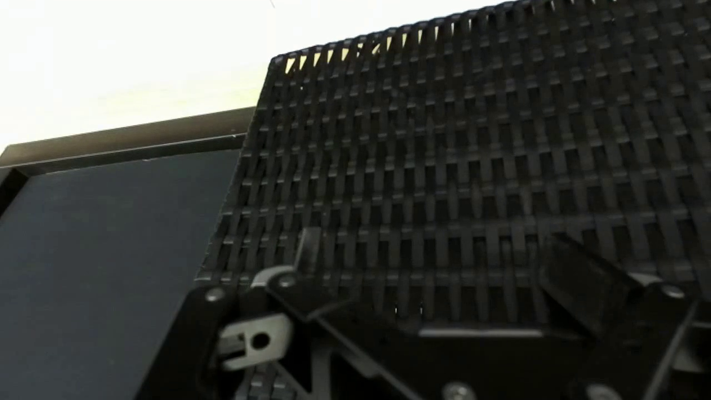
Operator: What's the camera's distance to the spot at (192,308)?
A) 0.10 m
B) 0.05 m
Robot: A)
Operator: Which is nearer to the camera, would you say: the spot at (331,317) or the spot at (235,110)?
A) the spot at (235,110)
B) the spot at (331,317)
Robot: B)
Operator: From the camera, how far is the spot at (230,60)?
A) 0.70 m
B) 0.45 m
Robot: B)
Operator: what depth is the spot at (152,79) at
A) 0.23 m
B) 0.47 m
C) 0.96 m
D) 0.12 m
Robot: B)
Operator: Who is nearer to the camera, the spot at (283,310) or the spot at (305,36)?
A) the spot at (283,310)
B) the spot at (305,36)
Robot: A)
Operator: Could you work out the distance between the spot at (235,110) and the spot at (305,36)?
A) 0.18 m
B) 0.30 m
C) 0.11 m
Robot: C)
Operator: How far would I have to move to get from the spot at (152,79) to the spot at (331,317) in a straight line?
A) 0.25 m
B) 0.48 m
Robot: B)
